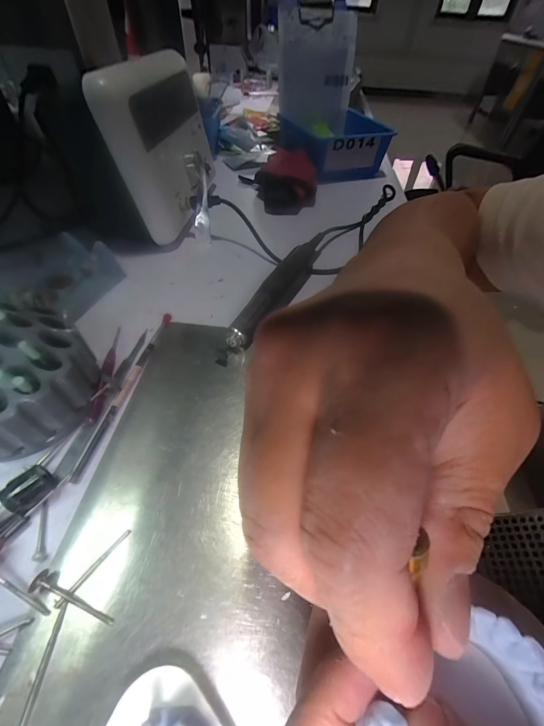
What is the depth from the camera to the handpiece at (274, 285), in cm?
30.9
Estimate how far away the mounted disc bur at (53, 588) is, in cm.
15.2
